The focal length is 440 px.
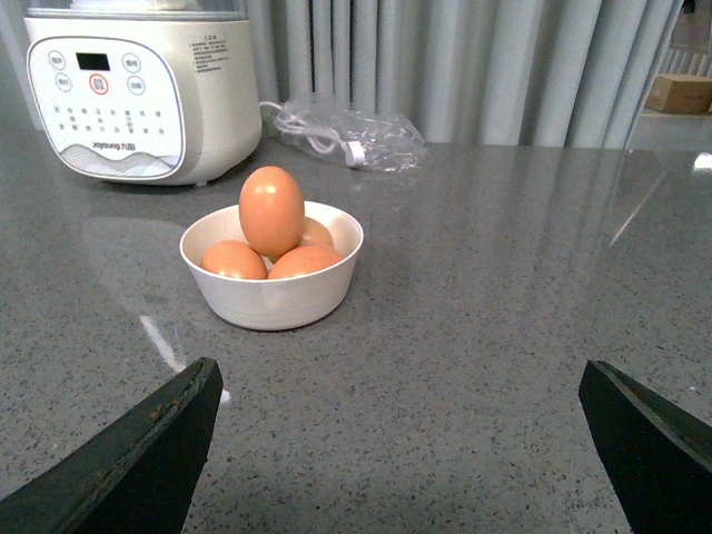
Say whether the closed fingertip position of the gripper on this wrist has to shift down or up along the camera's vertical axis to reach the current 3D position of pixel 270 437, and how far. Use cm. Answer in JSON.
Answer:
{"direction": "down", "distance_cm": 5.7}

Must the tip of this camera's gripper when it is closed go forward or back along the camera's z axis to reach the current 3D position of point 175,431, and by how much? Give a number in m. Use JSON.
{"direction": "back", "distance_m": 0.021}

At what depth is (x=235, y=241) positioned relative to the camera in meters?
0.30

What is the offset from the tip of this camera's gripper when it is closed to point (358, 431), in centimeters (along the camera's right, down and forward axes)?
(-0.7, 5.6, 11.7)

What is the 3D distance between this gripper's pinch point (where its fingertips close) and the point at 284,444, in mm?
132

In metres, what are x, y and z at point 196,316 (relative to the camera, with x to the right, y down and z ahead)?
(-0.107, 0.029, 0.295)

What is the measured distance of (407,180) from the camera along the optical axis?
537 millimetres

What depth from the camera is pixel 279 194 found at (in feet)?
0.91

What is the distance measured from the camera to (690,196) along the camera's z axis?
0.51 metres

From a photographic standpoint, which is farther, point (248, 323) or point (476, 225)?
point (476, 225)

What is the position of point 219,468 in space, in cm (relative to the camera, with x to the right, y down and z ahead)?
(-6.2, 8.8, 19.8)

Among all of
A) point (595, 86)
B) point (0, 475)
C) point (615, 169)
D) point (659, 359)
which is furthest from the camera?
point (595, 86)

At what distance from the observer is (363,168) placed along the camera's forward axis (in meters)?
0.56

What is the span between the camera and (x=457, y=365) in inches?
10.20

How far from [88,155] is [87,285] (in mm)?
195

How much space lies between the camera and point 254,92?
53.9cm

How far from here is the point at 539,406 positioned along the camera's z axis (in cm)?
23.2

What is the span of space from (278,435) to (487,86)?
62.8 cm

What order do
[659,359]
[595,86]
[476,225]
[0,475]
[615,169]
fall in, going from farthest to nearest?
1. [595,86]
2. [615,169]
3. [476,225]
4. [659,359]
5. [0,475]

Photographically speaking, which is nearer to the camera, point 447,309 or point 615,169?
point 447,309

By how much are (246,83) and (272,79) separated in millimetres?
181

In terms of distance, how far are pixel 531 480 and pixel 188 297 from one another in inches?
9.54

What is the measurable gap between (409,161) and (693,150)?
0.46m

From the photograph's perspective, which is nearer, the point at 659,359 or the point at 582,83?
the point at 659,359

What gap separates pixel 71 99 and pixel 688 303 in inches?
22.05

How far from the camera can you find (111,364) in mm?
254

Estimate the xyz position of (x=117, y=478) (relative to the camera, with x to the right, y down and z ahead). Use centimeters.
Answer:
(-3.5, 3.0, 6.5)
